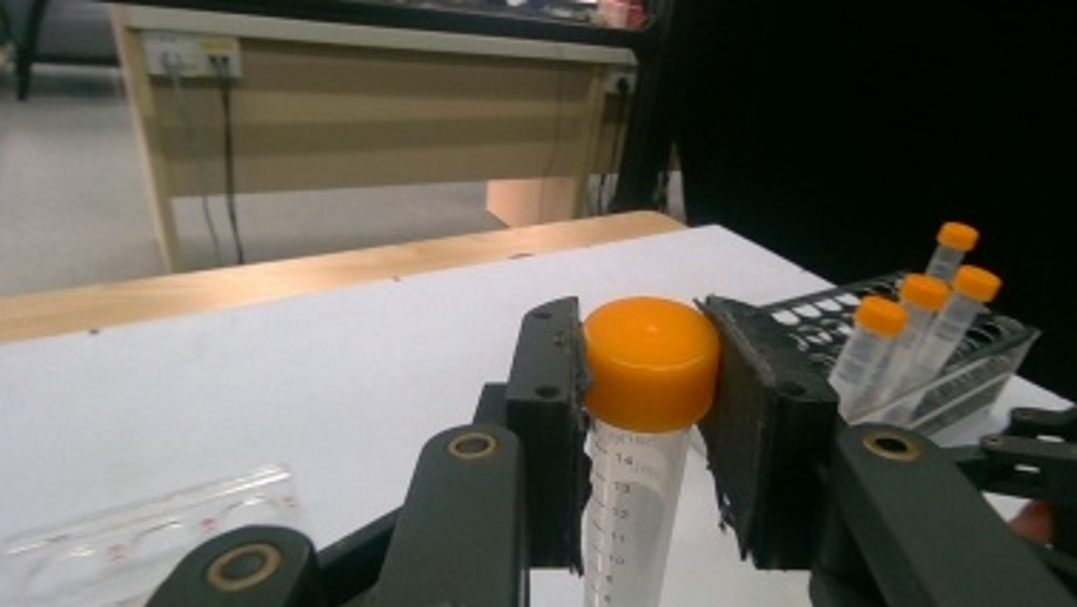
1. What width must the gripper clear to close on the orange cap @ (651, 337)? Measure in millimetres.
approx. 19 mm
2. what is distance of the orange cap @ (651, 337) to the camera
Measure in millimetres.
approx. 96 mm
